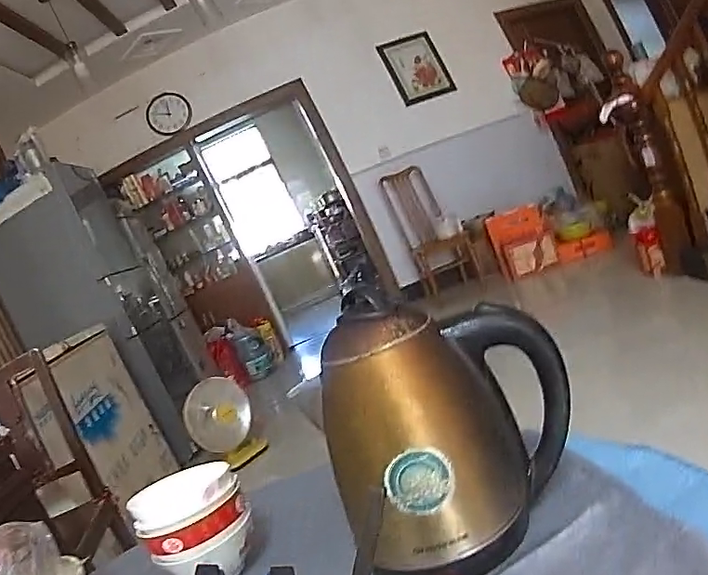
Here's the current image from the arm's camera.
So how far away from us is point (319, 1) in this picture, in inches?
174.6 in.
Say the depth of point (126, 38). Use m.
3.679 m.
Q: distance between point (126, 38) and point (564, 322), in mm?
3408 mm.
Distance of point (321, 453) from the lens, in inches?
93.9 in.
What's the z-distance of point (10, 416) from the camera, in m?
1.435 m.
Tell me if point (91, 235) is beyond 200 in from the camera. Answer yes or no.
No.
